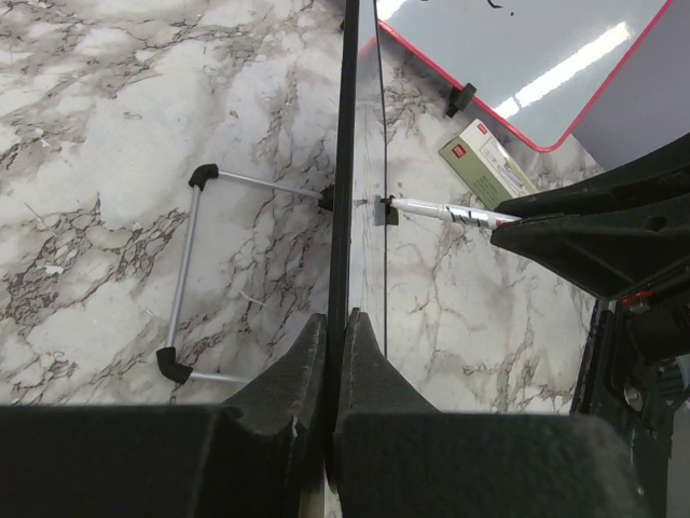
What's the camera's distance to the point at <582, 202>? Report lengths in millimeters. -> 250 millimeters
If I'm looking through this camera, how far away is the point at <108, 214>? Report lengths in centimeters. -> 30.1 centimeters
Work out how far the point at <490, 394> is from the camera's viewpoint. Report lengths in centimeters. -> 40.3 centimeters
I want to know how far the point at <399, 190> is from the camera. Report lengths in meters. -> 0.449 meters
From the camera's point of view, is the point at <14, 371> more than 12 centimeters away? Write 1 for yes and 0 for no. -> 1
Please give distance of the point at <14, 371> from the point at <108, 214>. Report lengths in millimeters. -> 106 millimeters
